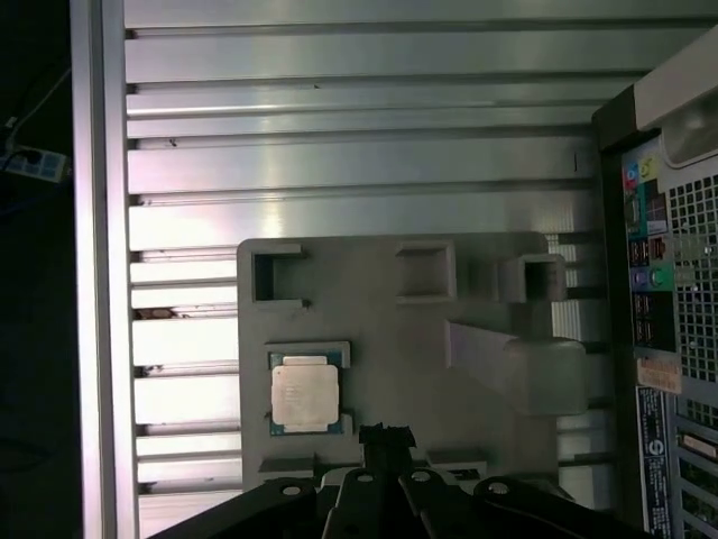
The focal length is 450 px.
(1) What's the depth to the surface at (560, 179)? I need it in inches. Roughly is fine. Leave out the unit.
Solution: 13
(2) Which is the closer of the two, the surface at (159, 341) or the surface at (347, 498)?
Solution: surface at (347, 498)
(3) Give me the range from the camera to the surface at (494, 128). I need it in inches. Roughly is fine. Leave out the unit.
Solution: 13
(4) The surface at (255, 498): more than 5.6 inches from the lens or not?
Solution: nope
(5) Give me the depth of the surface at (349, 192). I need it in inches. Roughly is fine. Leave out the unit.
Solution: 12
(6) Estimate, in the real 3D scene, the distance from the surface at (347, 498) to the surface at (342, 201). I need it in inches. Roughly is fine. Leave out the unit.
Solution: 9
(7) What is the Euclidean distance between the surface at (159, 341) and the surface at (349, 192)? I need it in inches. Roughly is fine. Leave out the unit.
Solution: 7
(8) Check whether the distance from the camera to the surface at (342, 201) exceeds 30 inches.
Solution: nope
